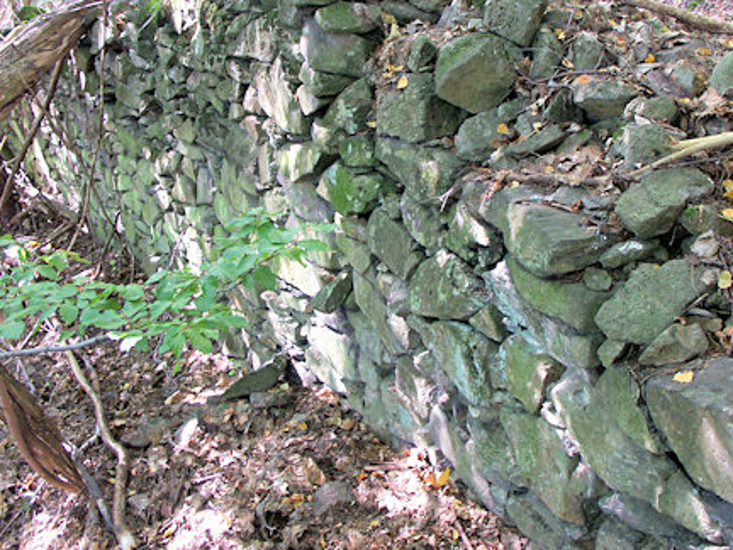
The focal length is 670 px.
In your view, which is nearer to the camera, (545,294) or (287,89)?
(545,294)

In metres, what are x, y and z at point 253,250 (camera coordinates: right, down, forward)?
(-0.36, -0.08, 2.16)

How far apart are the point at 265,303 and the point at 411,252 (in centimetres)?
174

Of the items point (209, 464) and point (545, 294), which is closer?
point (545, 294)

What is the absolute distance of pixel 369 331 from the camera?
3338mm

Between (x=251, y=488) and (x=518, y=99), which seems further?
(x=251, y=488)

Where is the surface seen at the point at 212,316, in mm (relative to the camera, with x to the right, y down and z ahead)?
(-522, 140, 2322)

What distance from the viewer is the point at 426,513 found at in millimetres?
2866

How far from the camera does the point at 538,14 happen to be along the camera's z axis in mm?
2468

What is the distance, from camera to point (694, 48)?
2.34 meters

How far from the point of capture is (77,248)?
698 centimetres

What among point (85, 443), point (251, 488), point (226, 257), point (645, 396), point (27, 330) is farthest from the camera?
point (27, 330)

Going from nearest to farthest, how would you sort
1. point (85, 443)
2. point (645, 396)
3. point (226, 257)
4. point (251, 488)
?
point (645, 396), point (226, 257), point (251, 488), point (85, 443)

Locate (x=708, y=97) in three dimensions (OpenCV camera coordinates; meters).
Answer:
(1.11, -0.58, 2.08)

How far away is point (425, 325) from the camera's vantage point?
2.77m

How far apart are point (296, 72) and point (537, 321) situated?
1.81m

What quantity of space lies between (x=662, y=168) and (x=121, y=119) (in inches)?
187

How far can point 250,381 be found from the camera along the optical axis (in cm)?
402

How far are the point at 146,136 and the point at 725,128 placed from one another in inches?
172

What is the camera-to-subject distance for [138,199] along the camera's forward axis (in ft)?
19.1

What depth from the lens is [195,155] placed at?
4629 millimetres

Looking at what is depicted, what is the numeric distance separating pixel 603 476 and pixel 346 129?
1.82 meters

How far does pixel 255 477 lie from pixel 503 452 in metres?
1.35
